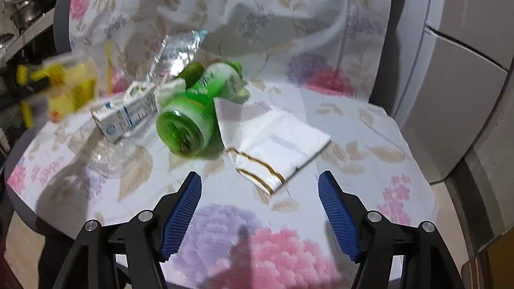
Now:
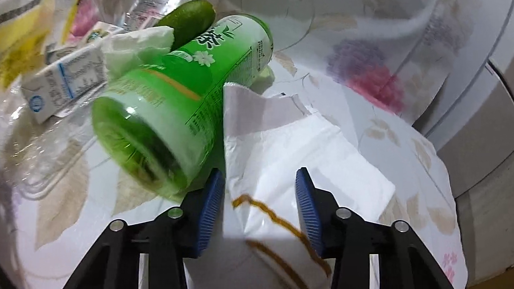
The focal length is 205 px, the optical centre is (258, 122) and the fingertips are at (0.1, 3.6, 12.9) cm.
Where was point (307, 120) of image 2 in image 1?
[269, 113]
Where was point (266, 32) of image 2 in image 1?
[234, 70]
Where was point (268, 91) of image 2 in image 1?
[246, 103]
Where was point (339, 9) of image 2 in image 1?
[280, 38]
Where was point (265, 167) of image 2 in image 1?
[245, 139]
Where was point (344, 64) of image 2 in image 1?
[299, 73]
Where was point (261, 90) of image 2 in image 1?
[240, 102]
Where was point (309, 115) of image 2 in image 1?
[271, 110]
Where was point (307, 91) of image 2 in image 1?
[272, 97]
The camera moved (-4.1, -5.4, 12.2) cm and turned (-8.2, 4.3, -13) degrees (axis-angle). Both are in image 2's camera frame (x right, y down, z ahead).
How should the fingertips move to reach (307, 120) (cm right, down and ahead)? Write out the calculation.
Match in image 1: (269, 113)
Lens distortion: small
Corrected for the turn = (269, 113) rotated by (8.2, -4.3, 13) degrees = (259, 85)
Shift in x = 259 - 307 = -48 px
Pixels from centre = 259 - 258 = 1 px
Depth = (focal length * move right - pixels from centre * move ahead) / shift = (205 * (-4.1) - 1 * 12.2) / (-48) = (-840.5 - 12.2) / (-48) = -852.7 / (-48) = 17.8 cm
Right of the camera = (x - centre x) * depth / focal length = (307 - 258) * 17.8 / 205 = 4.3 cm
Down from the camera = (y - centre y) * depth / focal length = (120 - 122) * 17.8 / 205 = -0.2 cm
From the fingertips = (right, down, depth) - fingertips = (4.3, -0.2, 17.8) - (0.1, 3.6, 12.9) = (4.2, -3.8, 4.9) cm
Is that point where the fingertips would close? no
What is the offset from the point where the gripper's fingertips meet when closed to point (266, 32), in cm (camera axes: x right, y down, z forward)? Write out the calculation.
Match in image 1: (234, 70)
Lens distortion: small
Corrected for the turn = (234, 70) rotated by (8.2, -4.3, 13) degrees = (233, 31)
Shift in x = 233 - 266 = -33 px
Pixels from centre = 233 - 258 = -25 px
Depth = (focal length * move right - pixels from centre * move ahead) / shift = (205 * (-4.1) - (-25) * 12.2) / (-33) = (-840.5 - (-305)) / (-33) = -535.5 / (-33) = 16.2 cm
Right of the camera ~ 0.6 cm
Down from the camera ~ -7.6 cm
From the fingertips = (right, down, depth) - fingertips = (0.6, -7.6, 16.2) - (0.1, 3.6, 12.9) = (0.5, -11.2, 3.3) cm
Is that point where the fingertips would close? no
